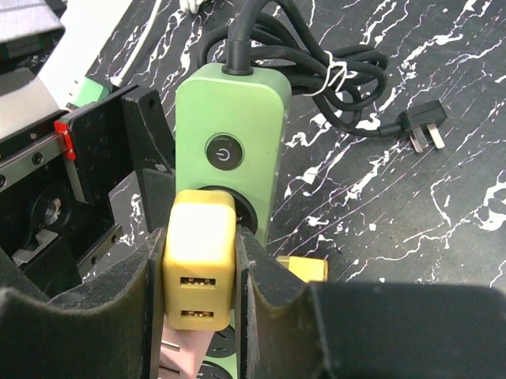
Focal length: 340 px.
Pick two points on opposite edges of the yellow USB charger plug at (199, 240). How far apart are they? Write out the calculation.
Physical size ≈ 5.4 cm
Opposite edges: (196, 330), (201, 190)
Size in the image = √((201 − 196)² + (330 − 190)²) = 140 px
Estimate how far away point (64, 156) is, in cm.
17.3
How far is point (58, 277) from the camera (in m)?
0.174
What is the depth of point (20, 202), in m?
0.160
